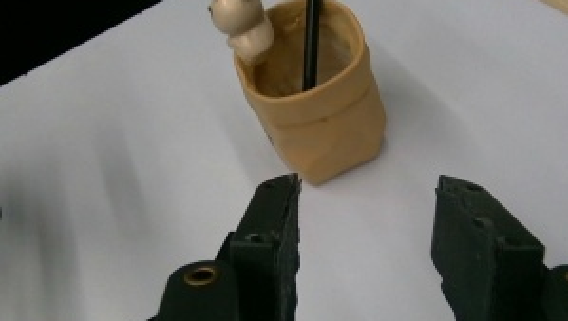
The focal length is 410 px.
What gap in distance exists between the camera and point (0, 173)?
1.175ft

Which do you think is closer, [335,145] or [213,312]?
[213,312]

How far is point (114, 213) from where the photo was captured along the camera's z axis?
29.2 cm

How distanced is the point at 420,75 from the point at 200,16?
0.749 feet

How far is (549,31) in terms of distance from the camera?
0.841 ft

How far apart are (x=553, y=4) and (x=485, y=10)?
0.227ft

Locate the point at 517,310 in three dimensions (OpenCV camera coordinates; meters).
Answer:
(0.041, 0.026, 0.067)

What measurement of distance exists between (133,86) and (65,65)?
10.1 cm

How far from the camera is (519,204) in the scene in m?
0.197

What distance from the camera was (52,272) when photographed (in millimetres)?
281

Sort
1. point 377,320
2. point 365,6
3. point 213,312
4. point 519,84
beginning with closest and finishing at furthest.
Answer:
point 213,312, point 377,320, point 519,84, point 365,6

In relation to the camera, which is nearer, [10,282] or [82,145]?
[10,282]

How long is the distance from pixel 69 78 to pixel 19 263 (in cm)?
18.6

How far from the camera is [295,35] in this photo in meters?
0.240

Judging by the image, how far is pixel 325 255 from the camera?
219mm

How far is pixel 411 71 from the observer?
0.275 metres

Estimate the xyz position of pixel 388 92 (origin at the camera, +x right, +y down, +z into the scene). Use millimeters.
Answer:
(70, -46, 271)

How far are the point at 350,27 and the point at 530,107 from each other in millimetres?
116

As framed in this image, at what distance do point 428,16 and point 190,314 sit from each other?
299mm

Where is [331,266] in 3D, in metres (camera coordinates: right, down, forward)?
(0.025, 0.056, 0.214)

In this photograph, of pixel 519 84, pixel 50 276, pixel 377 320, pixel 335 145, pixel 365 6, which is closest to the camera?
pixel 377 320

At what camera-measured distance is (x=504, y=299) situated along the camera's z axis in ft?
0.221

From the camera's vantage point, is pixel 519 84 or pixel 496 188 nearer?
pixel 496 188
